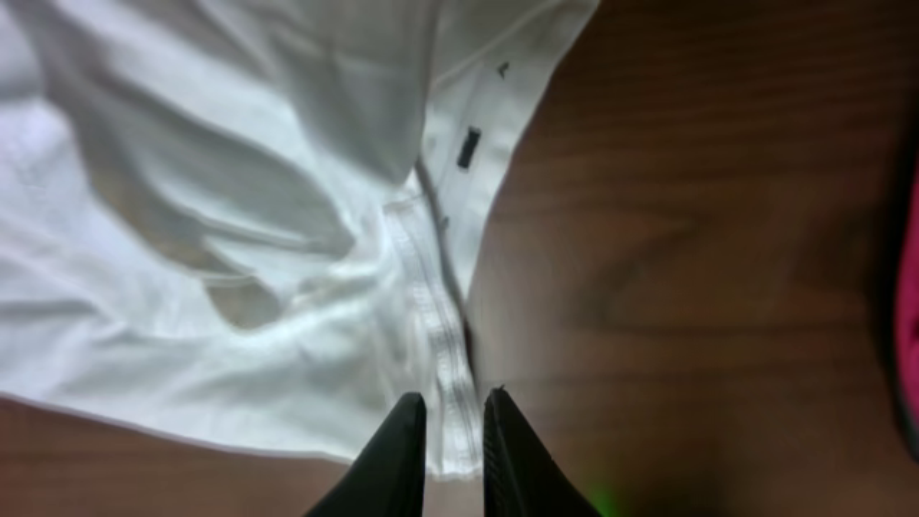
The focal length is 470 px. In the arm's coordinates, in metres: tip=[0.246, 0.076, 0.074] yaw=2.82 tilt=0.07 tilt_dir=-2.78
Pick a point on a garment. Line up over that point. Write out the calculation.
Garment: at (244, 187)
Spot straight below the gripper: (442, 263)
Gap right in the image ≈ -0.070 m
Gap up in the image ≈ 0.028 m
Image right, in the arm's axes = (cos(yaw), sin(yaw)) = (cos(2.82), sin(2.82)) = (-0.949, 0.316)
Image up, in the arm's axes = (-sin(yaw), cos(yaw)) = (-0.316, -0.949)
Move = gap right × image right + gap up × image up = -0.070 × (-0.949, 0.316) + 0.028 × (-0.316, -0.949) = (0.058, -0.049) m
Goal = tip + move = (0.246, 0.076) + (0.058, -0.049) = (0.304, 0.027) m
Distance to move = √(0.058² + (-0.049)²) = 0.076 m
Already lined up (within 0.02 m)? 0.076 ≥ 0.02, so no
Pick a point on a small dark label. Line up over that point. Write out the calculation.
Small dark label: at (468, 147)
Spot straight below the gripper: (442, 263)
Gap right in the image ≈ 0.009 m
Gap up in the image ≈ 0.042 m
Image right, in the arm's axes = (cos(yaw), sin(yaw)) = (cos(2.82), sin(2.82)) = (-0.949, 0.316)
Image up, in the arm's axes = (-sin(yaw), cos(yaw)) = (-0.316, -0.949)
Move = gap right × image right + gap up × image up = 0.009 × (-0.949, 0.316) + 0.042 × (-0.316, -0.949) = (-0.022, -0.037) m
Goal = tip + move = (0.246, 0.076) + (-0.022, -0.037) = (0.224, 0.039) m
Distance to move = √((-0.022)² + (-0.037)²) = 0.043 m
Already lined up (within 0.02 m)? 0.043 ≥ 0.02, so no
